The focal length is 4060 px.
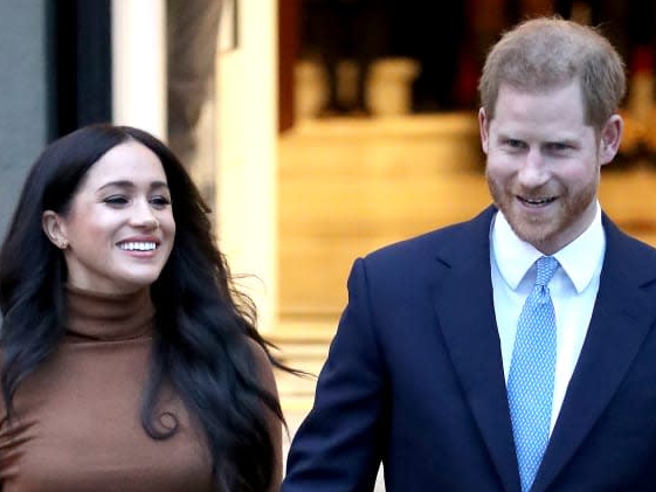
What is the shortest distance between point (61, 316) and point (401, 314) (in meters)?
1.68

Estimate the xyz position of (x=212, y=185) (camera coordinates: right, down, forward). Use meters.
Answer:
(-0.48, -0.25, 16.95)

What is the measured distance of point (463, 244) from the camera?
23.9 ft

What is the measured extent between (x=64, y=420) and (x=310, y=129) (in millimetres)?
26459

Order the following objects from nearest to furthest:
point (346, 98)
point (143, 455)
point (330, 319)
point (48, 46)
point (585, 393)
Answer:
point (585, 393), point (143, 455), point (48, 46), point (330, 319), point (346, 98)

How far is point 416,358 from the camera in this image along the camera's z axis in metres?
7.11

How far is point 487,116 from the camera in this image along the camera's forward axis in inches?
272

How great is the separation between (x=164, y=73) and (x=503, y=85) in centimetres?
850

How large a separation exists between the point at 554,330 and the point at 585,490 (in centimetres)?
29

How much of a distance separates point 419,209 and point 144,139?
20517 mm

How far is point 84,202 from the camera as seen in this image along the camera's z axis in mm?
8673

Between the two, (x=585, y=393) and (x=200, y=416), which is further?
(x=200, y=416)

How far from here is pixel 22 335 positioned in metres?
8.64

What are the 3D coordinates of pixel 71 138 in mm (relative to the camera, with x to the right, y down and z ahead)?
(-557, -234, 8822)

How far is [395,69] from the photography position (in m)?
35.8

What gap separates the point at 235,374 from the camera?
882 centimetres

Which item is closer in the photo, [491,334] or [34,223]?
[491,334]

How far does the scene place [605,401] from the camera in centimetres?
695

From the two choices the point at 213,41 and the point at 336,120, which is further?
the point at 336,120

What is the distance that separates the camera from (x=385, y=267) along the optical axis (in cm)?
730

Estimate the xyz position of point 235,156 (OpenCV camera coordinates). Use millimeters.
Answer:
(-401, -391, 17611)

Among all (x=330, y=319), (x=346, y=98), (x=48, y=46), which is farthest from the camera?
(x=346, y=98)

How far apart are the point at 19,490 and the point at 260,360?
2.80ft
